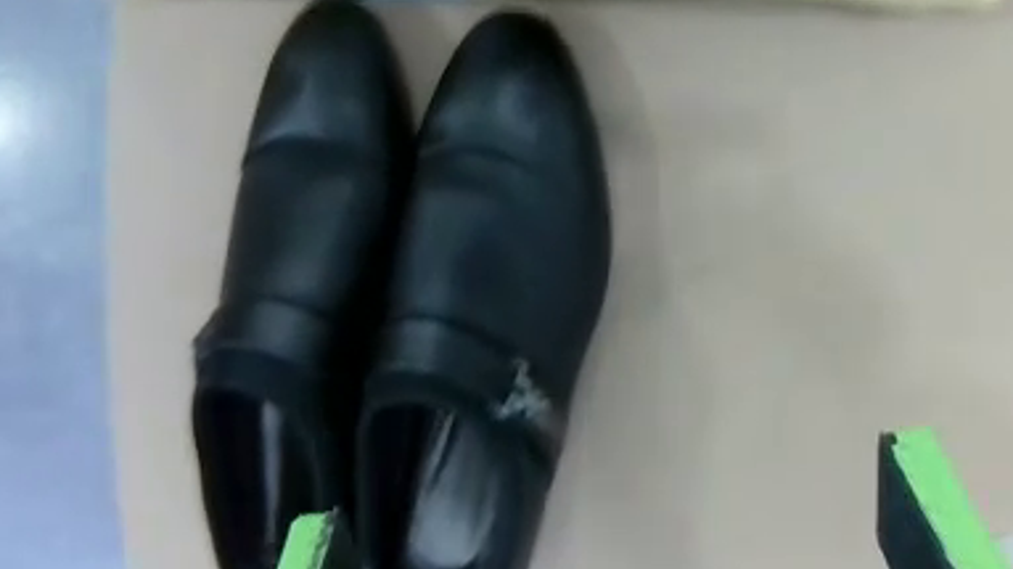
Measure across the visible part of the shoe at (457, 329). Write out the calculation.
Physical span: about 8.6 cm
Edges: (383, 314), (583, 355)
Apparent span = sqrt((583 - 383)^2 + (355 - 314)^2) = 204 px
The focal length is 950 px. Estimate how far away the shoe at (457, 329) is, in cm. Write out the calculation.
Distance = focal length * physical span / apparent span = 950 * 8.6 / 204 = 40.0 cm
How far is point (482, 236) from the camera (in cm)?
38.7
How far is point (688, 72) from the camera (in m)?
0.420
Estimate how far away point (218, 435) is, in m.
0.381
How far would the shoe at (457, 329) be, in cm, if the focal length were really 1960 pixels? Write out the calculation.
Distance = focal length * physical span / apparent span = 1960 * 8.6 / 204 = 82.6 cm
